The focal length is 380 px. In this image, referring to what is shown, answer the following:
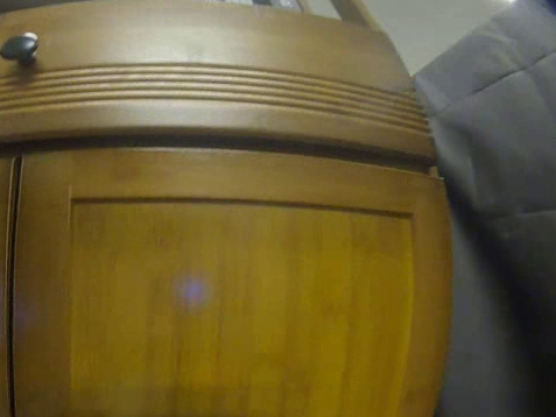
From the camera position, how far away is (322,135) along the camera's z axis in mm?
237

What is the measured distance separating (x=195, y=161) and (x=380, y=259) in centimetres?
12.9

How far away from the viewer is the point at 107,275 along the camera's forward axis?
18.2cm

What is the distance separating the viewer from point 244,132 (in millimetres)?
224

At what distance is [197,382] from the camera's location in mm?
181

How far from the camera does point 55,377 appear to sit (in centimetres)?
15.8

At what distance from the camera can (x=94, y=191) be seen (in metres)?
0.192

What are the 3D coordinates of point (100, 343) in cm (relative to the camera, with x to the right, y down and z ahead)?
(-9.3, 8.2, 17.1)

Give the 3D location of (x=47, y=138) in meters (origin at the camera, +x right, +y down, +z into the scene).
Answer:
(-0.131, -0.056, 0.192)

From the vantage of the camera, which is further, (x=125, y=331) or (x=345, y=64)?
(x=345, y=64)

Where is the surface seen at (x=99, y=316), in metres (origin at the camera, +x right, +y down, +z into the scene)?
(-0.094, 0.065, 0.175)

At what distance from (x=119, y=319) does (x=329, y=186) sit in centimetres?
15.2

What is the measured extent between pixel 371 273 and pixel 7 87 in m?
0.266

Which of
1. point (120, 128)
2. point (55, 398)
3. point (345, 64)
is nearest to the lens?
point (55, 398)

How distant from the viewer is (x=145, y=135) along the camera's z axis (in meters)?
0.210

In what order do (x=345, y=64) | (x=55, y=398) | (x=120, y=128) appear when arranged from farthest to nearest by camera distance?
1. (x=345, y=64)
2. (x=120, y=128)
3. (x=55, y=398)

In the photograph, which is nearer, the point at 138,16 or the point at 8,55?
the point at 8,55

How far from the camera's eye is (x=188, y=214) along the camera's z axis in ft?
0.666

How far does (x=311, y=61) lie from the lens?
0.261 m

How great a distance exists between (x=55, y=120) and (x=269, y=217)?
0.143 m

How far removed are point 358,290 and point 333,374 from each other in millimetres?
58

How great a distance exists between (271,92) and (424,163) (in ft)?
0.397
